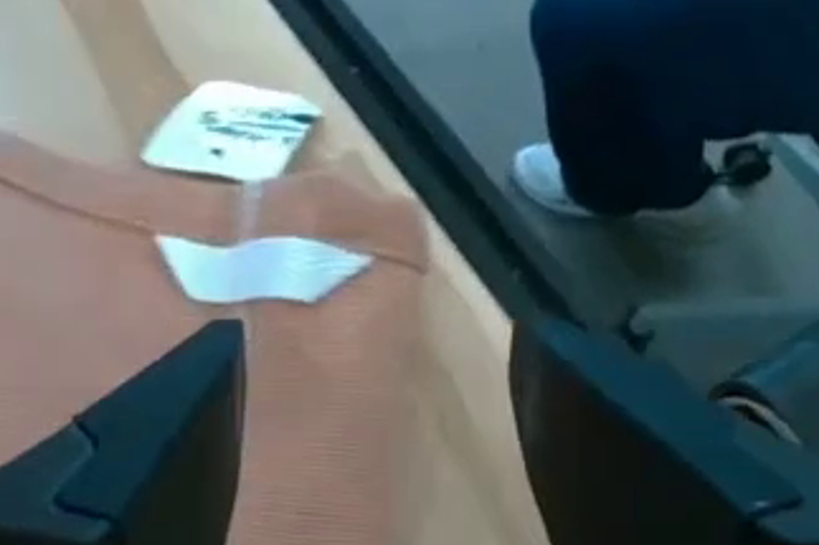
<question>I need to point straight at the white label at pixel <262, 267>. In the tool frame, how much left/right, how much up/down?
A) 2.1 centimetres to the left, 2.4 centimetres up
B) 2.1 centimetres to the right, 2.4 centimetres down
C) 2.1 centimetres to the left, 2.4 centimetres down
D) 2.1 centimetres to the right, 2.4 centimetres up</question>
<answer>C</answer>
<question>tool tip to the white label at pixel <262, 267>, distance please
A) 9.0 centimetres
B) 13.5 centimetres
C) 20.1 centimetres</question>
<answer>A</answer>
